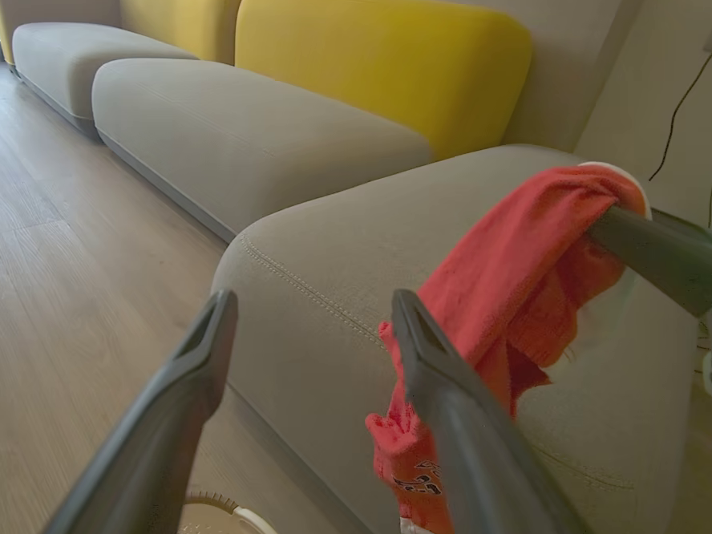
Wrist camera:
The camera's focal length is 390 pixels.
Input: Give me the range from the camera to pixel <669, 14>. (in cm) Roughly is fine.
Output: 107 cm
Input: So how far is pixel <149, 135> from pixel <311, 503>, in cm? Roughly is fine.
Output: 106 cm
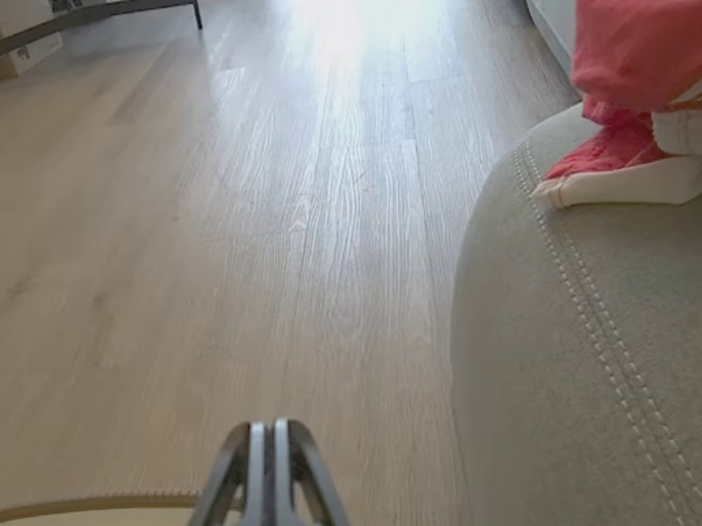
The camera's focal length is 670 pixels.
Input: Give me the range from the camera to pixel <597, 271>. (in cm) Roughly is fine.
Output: 32 cm
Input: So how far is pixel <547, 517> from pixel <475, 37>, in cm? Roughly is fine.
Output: 163 cm
